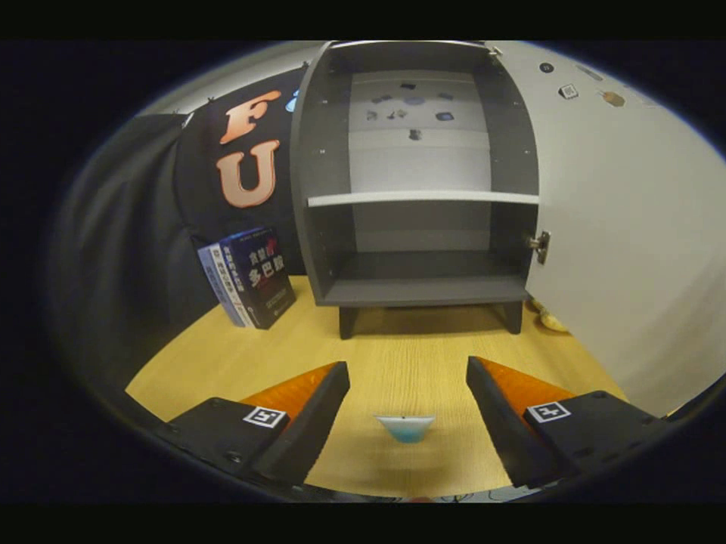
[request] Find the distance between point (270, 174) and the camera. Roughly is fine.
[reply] 33 inches.
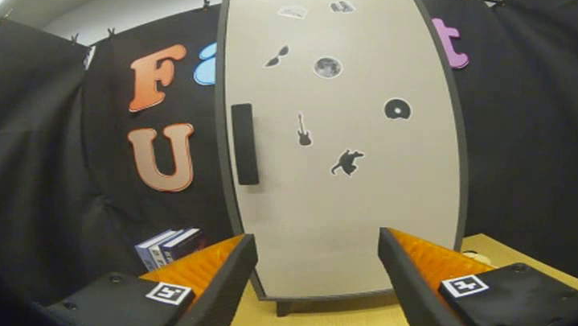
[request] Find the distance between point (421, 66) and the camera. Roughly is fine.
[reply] 15 inches.
